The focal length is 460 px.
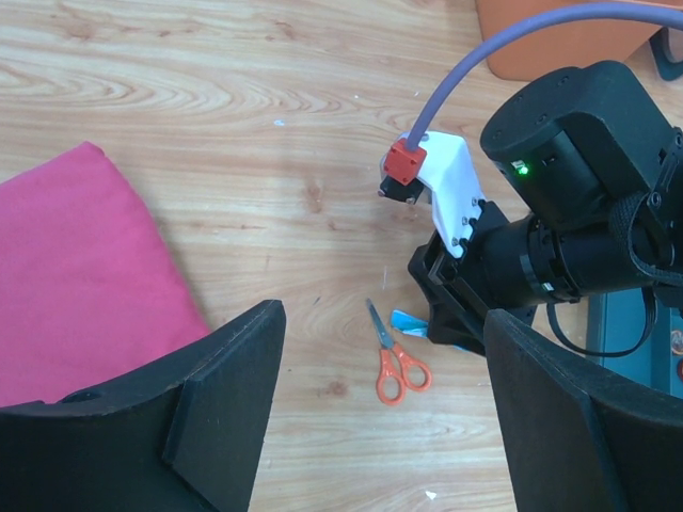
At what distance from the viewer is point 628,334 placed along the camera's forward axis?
1.406ft

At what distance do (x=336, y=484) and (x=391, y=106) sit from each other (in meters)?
0.351

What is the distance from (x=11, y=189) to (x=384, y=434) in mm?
323

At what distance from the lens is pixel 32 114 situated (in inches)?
16.06

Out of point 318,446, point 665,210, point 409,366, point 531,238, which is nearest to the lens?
point 665,210

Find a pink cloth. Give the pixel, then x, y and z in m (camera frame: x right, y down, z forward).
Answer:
(42, 288), at (-0.197, 0.022, 0.321)

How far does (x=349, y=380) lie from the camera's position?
1.256 ft

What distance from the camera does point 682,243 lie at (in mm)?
198

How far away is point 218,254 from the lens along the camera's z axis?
0.397 meters

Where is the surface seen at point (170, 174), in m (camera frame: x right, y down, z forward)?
(-0.146, -0.070, 0.411)

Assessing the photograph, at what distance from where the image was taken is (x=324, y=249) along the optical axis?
41.2 centimetres

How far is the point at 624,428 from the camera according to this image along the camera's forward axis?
60 mm

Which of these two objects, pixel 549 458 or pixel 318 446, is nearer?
pixel 549 458

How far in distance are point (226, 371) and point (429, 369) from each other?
0.317 metres

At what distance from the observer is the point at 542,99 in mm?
208

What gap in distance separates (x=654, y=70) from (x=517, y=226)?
43.4 cm

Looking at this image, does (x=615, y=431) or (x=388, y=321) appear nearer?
(x=615, y=431)

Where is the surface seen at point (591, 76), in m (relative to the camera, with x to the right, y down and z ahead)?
(0.108, -0.077, 0.188)
